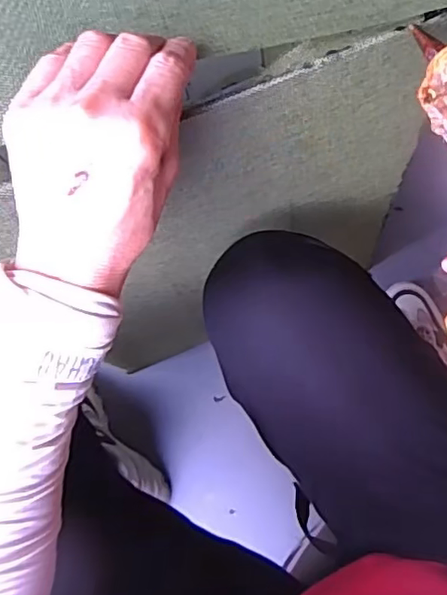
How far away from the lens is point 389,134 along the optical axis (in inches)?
17.03

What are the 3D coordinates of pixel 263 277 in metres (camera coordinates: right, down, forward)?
(0.031, -0.017, 0.414)

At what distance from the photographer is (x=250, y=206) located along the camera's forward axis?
450 millimetres

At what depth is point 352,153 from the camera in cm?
43.6

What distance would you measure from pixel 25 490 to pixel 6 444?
0.03 m

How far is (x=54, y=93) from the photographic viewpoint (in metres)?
0.24

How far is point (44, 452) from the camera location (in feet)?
0.96

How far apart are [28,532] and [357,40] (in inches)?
12.25

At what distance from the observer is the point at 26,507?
0.968 ft

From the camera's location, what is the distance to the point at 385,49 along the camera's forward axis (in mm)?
312

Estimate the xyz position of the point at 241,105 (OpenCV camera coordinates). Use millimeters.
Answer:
(11, -113, 315)

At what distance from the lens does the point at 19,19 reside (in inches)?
13.09

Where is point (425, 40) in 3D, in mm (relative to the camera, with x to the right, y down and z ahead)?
(115, -147, 291)

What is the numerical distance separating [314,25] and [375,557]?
366 millimetres

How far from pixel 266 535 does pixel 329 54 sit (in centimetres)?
65.3

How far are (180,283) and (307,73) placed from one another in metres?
0.30

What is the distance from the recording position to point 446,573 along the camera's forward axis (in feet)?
1.28
